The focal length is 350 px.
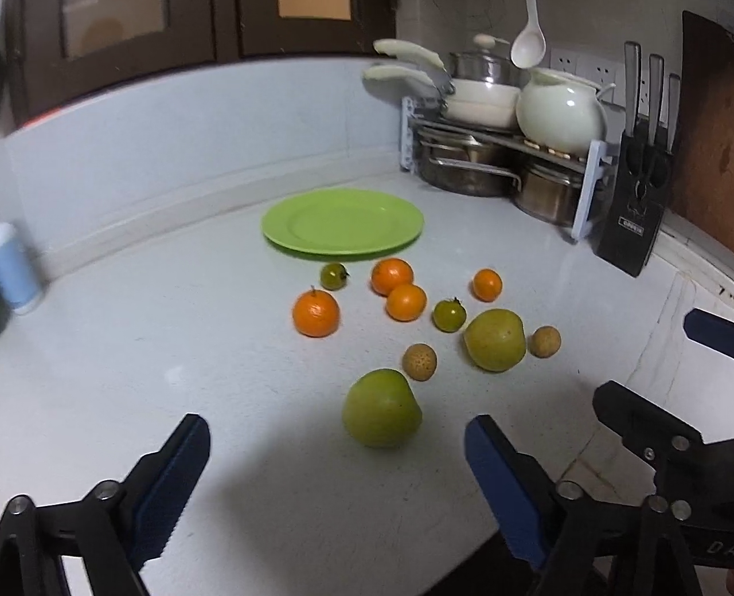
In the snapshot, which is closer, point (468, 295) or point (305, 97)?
point (468, 295)

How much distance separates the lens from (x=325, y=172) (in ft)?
2.092

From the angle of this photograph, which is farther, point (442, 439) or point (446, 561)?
point (442, 439)

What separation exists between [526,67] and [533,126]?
145mm

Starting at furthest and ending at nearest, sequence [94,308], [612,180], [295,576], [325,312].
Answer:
[612,180]
[94,308]
[325,312]
[295,576]

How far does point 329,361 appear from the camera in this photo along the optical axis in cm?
28.5

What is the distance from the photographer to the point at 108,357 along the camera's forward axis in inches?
10.73

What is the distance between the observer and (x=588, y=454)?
8.20 inches

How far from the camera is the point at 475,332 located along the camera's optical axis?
26.8 cm

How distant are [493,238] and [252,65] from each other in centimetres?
46.6

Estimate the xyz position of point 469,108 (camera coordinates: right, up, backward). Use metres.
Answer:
(0.190, 0.343, -0.554)

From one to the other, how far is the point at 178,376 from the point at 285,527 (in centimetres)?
16.2

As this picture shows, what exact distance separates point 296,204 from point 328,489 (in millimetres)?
433

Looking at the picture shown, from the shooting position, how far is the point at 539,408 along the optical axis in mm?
247

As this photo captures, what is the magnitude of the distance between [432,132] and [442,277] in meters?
0.349

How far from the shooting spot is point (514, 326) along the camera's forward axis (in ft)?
0.848

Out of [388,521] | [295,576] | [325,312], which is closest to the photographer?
[295,576]

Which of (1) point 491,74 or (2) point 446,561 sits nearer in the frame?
(2) point 446,561

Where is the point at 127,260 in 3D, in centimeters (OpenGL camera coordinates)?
(-35.0, 6.2, -43.2)

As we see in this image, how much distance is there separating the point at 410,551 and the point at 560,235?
528 millimetres

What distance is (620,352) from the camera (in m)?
0.299

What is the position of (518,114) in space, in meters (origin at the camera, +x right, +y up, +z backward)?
(0.253, 0.303, -0.486)

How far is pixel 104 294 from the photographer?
0.360 metres
